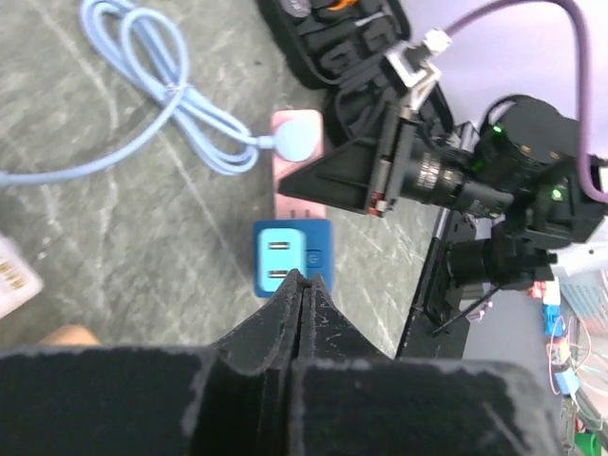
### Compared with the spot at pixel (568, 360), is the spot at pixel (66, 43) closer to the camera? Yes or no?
Yes.

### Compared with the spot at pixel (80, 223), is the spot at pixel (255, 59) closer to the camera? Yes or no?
No.

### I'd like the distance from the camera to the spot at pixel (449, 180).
Roughly 353mm.

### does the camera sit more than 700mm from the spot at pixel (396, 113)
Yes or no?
No.

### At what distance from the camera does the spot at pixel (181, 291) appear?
Roughly 339mm.

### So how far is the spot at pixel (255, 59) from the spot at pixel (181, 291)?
Roughly 254mm.

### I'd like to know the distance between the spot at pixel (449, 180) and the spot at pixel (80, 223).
Roughly 295mm.

